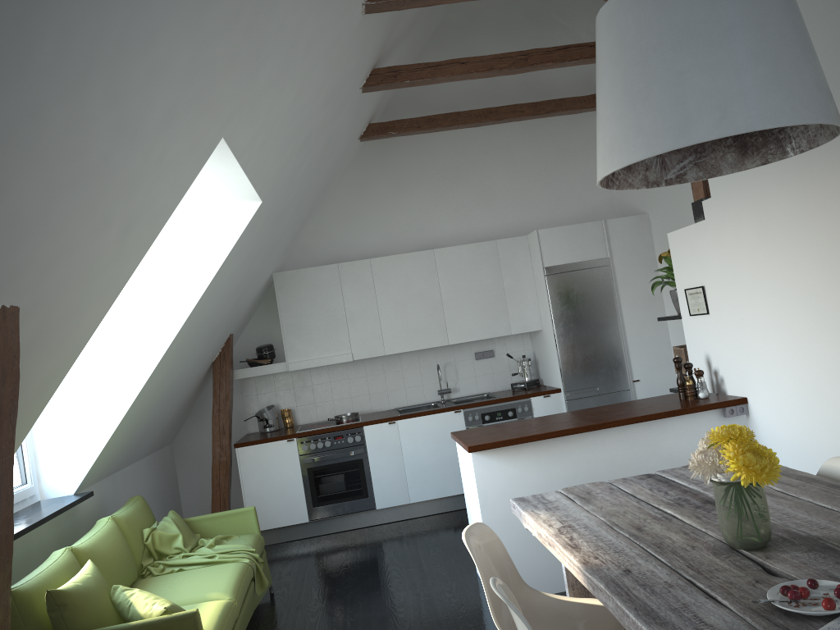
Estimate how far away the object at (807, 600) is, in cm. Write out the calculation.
Opposite edges: (784, 596), (833, 599)
True size ≈ 11.7 cm
Size in the image = sqrt((833 - 784)^2 + (599 - 596)^2) = 49 px
Focal length ≈ 730 px
Distance = focal length * true size / size in the image = 730 * 11.7 / 49 = 174.3 cm
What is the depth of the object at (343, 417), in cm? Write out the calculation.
Opposite edges: (328, 419), (359, 414)
True size ≈ 29.4 cm
Size in the image = sqrt((359 - 328)^2 + (419 - 414)^2) = 31 px
Distance = focal length * true size / size in the image = 730 * 29.4 / 31 = 692.3 cm
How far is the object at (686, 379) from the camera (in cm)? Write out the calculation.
Opposite edges: (680, 357), (687, 399)
True size ≈ 26.9 cm
Size in the image = sqrt((687 - 680)^2 + (399 - 357)^2) = 43 px
Distance = focal length * true size / size in the image = 730 * 26.9 / 43 = 456.7 cm
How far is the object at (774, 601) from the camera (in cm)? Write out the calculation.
Opposite edges: (752, 600), (830, 599)
True size ≈ 18.5 cm
Size in the image = sqrt((830 - 752)^2 + (600 - 599)^2) = 78 px
Distance = focal length * true size / size in the image = 730 * 18.5 / 78 = 173.1 cm
